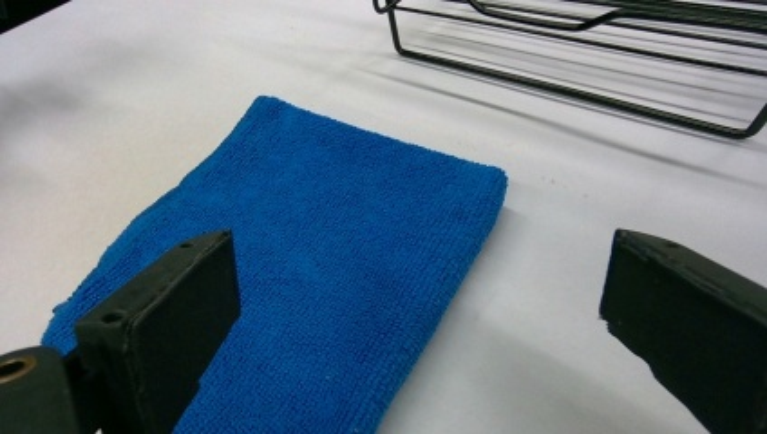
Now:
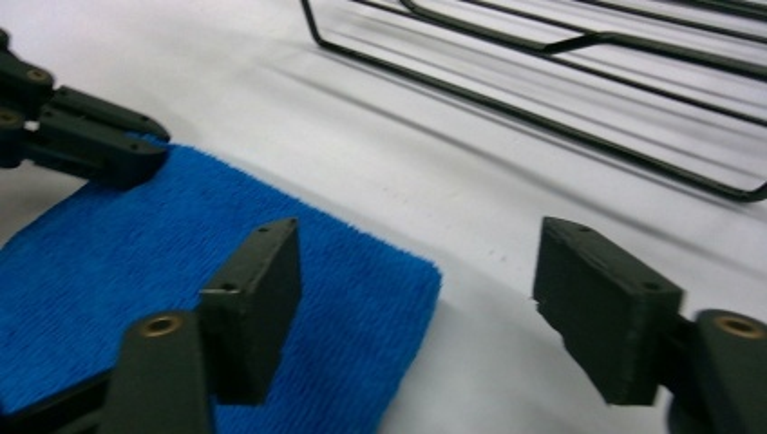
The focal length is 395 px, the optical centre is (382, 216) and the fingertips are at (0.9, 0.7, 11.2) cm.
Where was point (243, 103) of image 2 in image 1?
[344, 94]
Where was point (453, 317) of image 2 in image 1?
[516, 218]
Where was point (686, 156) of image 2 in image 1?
[693, 111]
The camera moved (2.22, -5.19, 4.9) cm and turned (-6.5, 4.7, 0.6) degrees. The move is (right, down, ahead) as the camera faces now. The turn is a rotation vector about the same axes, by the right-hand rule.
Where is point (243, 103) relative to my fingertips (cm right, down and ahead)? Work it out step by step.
Match in image 1: (344, 94)
Lens distortion: small
With the camera's turn undone = (344, 94) rotated by (6.5, -4.7, -0.6) degrees = (307, 42)
Parallax in x = 307 − 243 = 64 px
Pixels from centre = 307 − 382 = -75 px
Depth = (focal length × move right − pixels from centre × move ahead) ÷ parallax = (395 × 2.22 − (-75) × 4.9) ÷ 64 = (876.9 − (-367.5)) ÷ 64 = 1244.4 ÷ 64 = 19.4 cm
Right of the camera = (x − centre x) × depth ÷ focal length = (243 − 382) × 19.4 ÷ 395 = -6.8 cm
Down from the camera = (y − centre y) × depth ÷ focal length = (103 − 216) × 19.4 ÷ 395 = -5.5 cm
Offset = (right, down, depth) − fingertips = (-6.8, -5.5, 19.4) − (0.9, 0.7, 11.2) = (-7.7, -6.2, 8.2) cm
Between the fingers? no
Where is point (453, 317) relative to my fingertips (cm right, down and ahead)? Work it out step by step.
Match in image 1: (516, 218)
Lens distortion: small
With the camera's turn undone = (516, 218) rotated by (6.5, -4.7, -0.6) degrees = (481, 172)
Parallax in y = 172 − 317 = -145 px
Pixels from centre = 172 − 216 = -44 px
Depth = (focal length × move down − pixels from centre × move ahead) ÷ parallax = (395 × (-5.19) − (-44) × 4.9) ÷ (-145) = (-2050.05 − (-215.6)) ÷ (-145) = -1834.45 ÷ (-145) = 12.7 cm
Right of the camera = (x − centre x) × depth ÷ focal length = (453 − 382) × 12.7 ÷ 395 = 2.3 cm
Down from the camera = (y − centre y) × depth ÷ focal length = (317 − 216) × 12.7 ÷ 395 = 3.2 cm
Offset = (right, down, depth) − fingertips = (2.3, 3.2, 12.7) − (0.9, 0.7, 11.2) = (1.4, 2.5, 1.5) cm
Between the fingers? no
